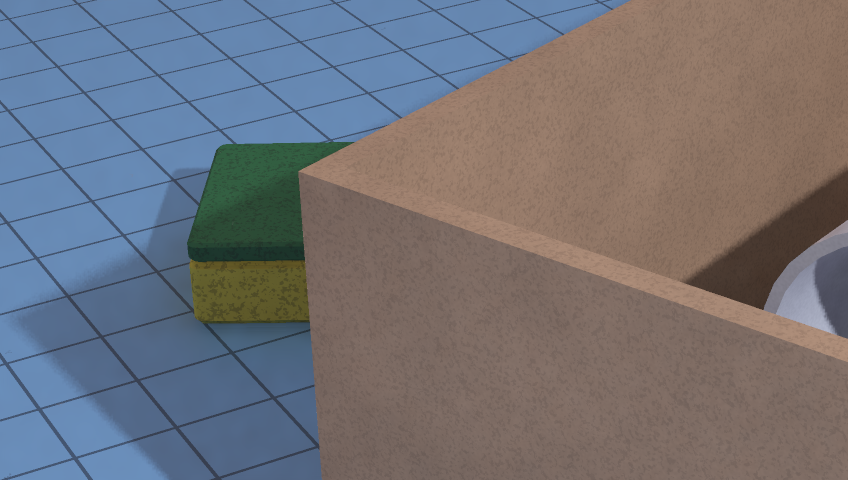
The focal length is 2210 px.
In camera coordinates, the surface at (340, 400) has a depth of 46.4 cm.
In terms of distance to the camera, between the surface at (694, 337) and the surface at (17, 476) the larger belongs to the surface at (17, 476).
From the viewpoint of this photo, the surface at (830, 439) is 37.9 cm away.
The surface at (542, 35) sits 82.0 cm from the camera.
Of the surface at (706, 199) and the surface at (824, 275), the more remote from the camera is the surface at (706, 199).
